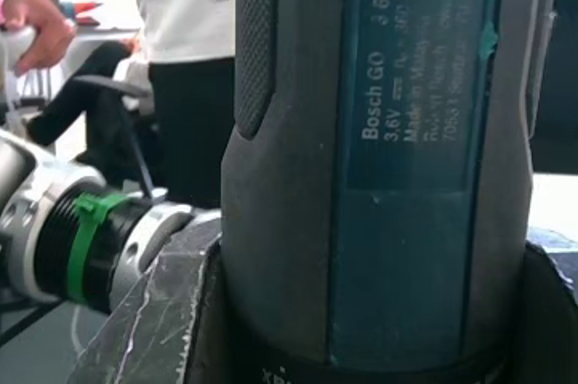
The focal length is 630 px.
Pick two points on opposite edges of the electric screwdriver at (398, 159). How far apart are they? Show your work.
True size: about 3.4 cm
Edges: (228, 152), (531, 165)
Apparent size = sqrt((531 - 228)^2 + (165 - 152)^2) = 303 px
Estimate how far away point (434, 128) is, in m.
0.063
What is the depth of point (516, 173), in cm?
6.9
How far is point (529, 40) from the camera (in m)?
0.064
